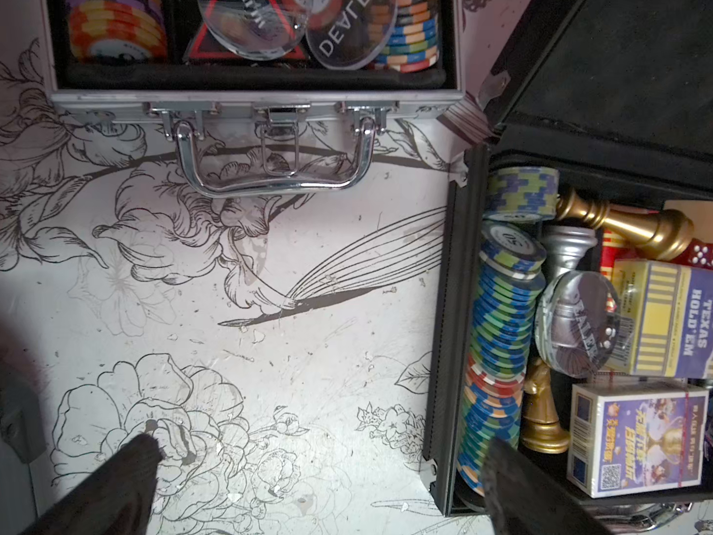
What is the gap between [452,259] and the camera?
0.697ft

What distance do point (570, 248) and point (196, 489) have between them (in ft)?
0.857

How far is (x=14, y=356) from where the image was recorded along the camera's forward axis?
0.154 metres

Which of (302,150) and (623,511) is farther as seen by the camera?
(623,511)

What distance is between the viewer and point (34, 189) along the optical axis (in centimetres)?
15.3

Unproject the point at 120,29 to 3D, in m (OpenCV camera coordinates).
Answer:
(-0.099, -0.094, 0.128)

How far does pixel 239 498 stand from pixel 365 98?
0.226 meters

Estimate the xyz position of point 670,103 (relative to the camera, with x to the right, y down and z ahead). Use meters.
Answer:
(0.174, -0.086, 0.206)

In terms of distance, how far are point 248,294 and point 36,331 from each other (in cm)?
11.1

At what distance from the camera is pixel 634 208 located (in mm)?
234

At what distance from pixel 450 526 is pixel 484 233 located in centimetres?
19.1

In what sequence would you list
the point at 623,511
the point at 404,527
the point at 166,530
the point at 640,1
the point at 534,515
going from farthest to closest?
1. the point at 623,511
2. the point at 404,527
3. the point at 166,530
4. the point at 640,1
5. the point at 534,515

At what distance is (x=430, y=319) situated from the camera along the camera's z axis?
0.226 meters

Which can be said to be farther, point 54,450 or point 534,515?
point 54,450

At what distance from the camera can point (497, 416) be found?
0.206 meters

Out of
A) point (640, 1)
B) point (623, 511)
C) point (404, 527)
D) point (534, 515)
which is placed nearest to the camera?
point (534, 515)

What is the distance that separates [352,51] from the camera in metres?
0.175

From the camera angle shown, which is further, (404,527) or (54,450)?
(404,527)

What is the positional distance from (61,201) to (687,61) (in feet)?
1.076

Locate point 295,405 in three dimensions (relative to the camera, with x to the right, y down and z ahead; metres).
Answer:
(-0.038, 0.080, 0.201)

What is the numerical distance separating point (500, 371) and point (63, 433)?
0.246m

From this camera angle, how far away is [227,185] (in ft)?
0.567

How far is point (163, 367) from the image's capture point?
17.6 cm
